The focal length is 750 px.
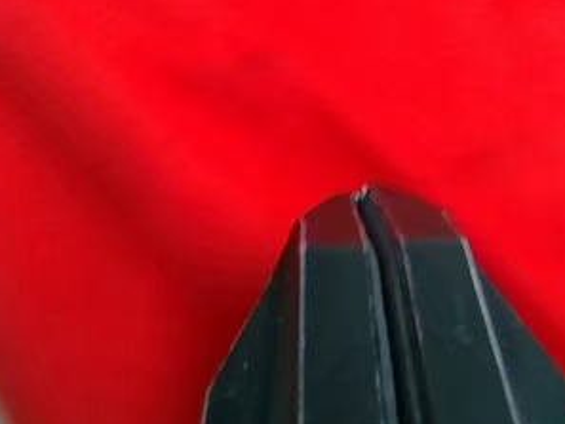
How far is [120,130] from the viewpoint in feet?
0.410

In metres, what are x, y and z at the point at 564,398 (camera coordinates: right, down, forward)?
(0.023, 0.015, 0.062)

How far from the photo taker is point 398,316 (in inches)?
2.60

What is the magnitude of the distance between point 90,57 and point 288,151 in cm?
4.5

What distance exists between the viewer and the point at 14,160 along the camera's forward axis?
0.120 m

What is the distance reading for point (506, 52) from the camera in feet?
0.513

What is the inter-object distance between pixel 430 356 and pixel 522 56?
0.110 meters

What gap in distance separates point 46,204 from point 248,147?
1.29 inches

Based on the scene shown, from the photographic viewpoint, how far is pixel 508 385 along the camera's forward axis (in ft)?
0.201

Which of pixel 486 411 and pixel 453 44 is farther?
pixel 453 44

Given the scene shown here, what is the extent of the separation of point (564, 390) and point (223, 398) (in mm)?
29

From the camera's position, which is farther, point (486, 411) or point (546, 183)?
point (546, 183)

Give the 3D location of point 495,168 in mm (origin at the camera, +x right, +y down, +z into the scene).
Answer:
(36, -8, 126)

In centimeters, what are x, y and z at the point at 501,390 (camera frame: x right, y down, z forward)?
(1.8, 1.4, 6.1)

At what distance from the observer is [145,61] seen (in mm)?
142

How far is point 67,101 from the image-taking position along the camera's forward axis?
0.130 metres

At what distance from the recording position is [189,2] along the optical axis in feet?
0.528

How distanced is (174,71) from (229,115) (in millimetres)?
17

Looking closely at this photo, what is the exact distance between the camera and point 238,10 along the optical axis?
0.160m
